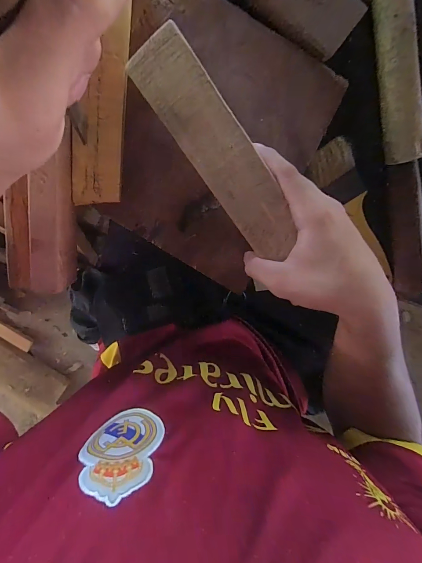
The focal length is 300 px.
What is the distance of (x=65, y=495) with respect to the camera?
0.567 feet

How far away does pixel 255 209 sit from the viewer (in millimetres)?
255

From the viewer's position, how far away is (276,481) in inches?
8.12

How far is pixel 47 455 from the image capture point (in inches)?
7.86

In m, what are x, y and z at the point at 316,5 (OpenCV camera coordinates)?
(0.086, -0.233, 0.255)

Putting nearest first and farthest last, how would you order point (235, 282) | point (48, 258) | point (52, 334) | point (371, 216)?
1. point (48, 258)
2. point (235, 282)
3. point (371, 216)
4. point (52, 334)

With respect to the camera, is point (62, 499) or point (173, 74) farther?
point (173, 74)

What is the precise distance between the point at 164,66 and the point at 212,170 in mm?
82

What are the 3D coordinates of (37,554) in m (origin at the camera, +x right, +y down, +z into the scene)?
(-0.087, 0.133, 0.147)

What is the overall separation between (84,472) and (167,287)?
11.12 inches

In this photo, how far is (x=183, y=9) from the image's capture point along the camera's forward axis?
256 millimetres

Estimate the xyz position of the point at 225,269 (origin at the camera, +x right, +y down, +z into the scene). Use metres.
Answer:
(0.012, -0.014, 0.314)

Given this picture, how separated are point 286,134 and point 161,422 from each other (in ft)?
0.91

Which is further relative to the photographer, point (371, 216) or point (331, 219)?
point (371, 216)

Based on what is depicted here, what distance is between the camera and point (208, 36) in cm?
26.5

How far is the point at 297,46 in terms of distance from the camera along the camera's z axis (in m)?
0.27

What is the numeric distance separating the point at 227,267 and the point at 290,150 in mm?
129

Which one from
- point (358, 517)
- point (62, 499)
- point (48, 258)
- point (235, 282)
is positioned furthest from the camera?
point (235, 282)

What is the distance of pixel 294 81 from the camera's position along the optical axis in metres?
0.28

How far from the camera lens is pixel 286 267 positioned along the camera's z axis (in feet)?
0.82

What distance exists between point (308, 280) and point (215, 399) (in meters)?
0.13

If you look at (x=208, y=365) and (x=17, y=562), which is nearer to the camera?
(x=17, y=562)
